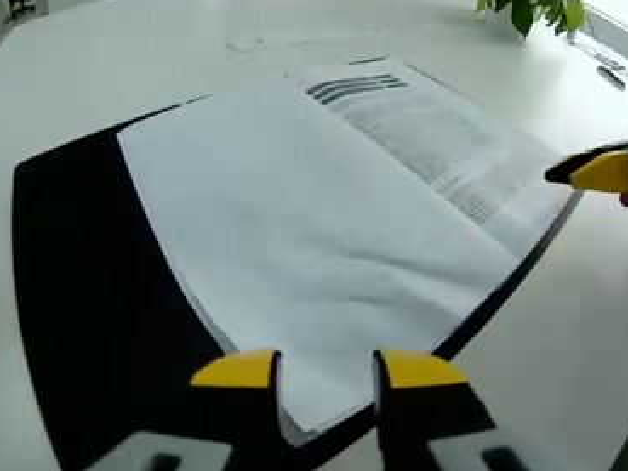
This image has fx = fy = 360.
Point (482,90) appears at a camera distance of 0.426 metres.
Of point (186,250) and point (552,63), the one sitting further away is point (552,63).
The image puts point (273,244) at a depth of 0.223 metres.
